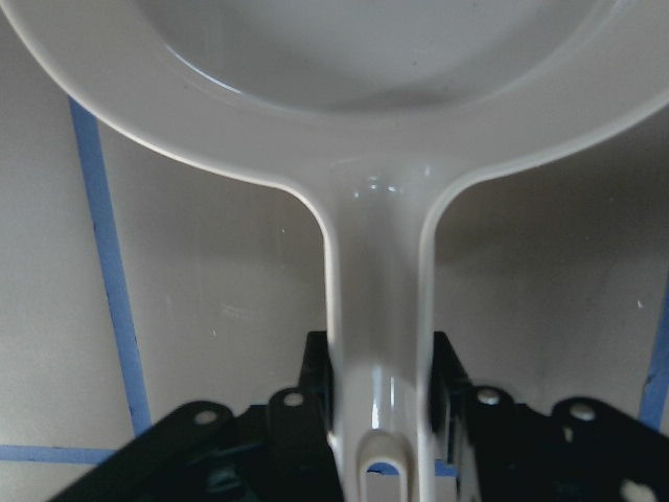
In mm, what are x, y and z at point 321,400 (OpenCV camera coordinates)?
(-5, 38, 123)

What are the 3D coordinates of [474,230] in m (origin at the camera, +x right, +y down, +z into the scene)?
(0.053, -0.007, 0.198)

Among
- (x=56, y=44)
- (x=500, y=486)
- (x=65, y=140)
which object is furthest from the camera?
(x=65, y=140)

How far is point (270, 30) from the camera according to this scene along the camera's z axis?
0.564 feet

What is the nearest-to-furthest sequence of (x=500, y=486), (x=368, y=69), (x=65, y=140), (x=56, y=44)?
(x=500, y=486) < (x=56, y=44) < (x=368, y=69) < (x=65, y=140)

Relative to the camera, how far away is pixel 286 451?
3.56 inches

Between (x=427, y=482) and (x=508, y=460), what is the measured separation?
0.067m

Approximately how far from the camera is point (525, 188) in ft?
0.628

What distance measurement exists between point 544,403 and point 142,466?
18.6cm

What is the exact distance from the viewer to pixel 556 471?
0.308 feet

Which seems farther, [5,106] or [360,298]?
[5,106]

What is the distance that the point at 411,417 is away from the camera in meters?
0.149

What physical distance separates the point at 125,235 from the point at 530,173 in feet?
0.549

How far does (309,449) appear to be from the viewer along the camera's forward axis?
0.299 feet

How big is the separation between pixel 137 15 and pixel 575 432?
0.590ft

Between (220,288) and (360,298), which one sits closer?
(360,298)

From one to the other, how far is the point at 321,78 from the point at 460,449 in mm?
131

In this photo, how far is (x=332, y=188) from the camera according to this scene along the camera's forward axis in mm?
151

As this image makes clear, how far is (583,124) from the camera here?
5.46 inches

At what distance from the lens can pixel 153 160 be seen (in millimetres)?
197

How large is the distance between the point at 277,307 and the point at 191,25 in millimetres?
115

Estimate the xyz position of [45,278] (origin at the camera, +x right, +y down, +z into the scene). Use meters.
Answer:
(-0.132, 0.013, 0.216)

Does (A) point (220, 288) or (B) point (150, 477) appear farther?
(A) point (220, 288)
